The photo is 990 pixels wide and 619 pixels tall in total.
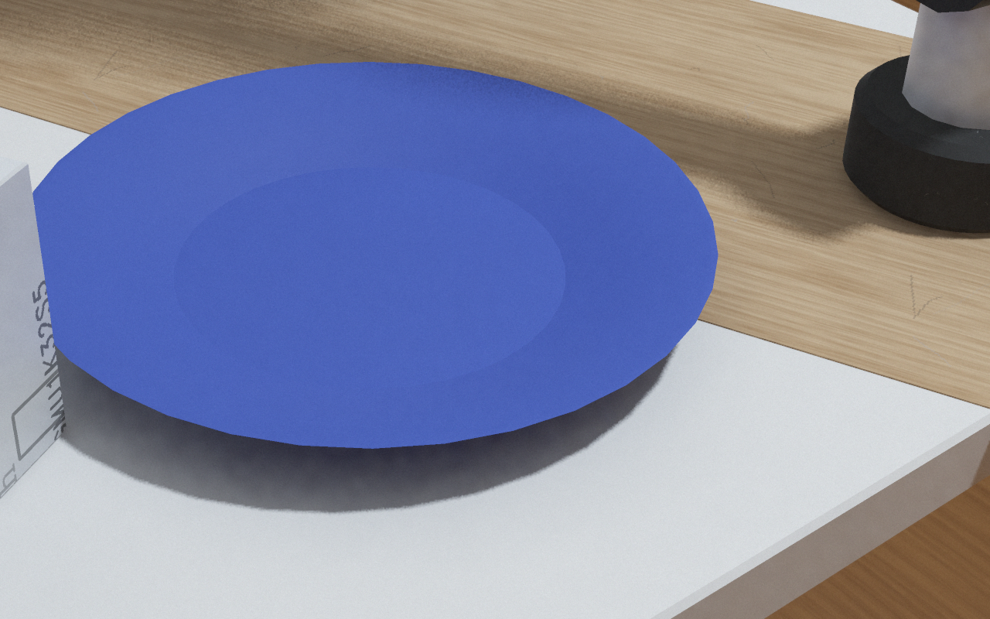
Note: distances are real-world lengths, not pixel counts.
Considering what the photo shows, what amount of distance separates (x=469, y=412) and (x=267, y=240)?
0.125 m

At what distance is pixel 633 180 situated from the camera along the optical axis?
0.580 metres

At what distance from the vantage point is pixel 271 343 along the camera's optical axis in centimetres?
51.7

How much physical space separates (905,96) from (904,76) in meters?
0.016

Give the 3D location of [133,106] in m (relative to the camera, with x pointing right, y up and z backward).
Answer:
(-0.140, 0.079, -0.643)

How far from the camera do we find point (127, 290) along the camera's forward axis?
527 millimetres

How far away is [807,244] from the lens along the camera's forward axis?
1.910 feet

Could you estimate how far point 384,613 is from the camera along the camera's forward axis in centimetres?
43.2

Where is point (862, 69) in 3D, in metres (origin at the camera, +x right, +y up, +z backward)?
(0.154, 0.100, -0.693)

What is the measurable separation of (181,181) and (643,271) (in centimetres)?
16.7

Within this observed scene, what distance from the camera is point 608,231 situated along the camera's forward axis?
566 millimetres

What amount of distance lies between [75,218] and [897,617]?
99.2cm

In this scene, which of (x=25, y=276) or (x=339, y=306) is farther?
(x=339, y=306)

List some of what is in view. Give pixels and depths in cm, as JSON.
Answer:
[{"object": "plate", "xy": [370, 254], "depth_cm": 55.9}]

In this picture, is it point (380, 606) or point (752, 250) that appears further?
point (752, 250)

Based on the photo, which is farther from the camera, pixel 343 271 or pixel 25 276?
pixel 343 271

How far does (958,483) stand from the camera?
0.516m

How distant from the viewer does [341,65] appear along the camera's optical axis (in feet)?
2.070
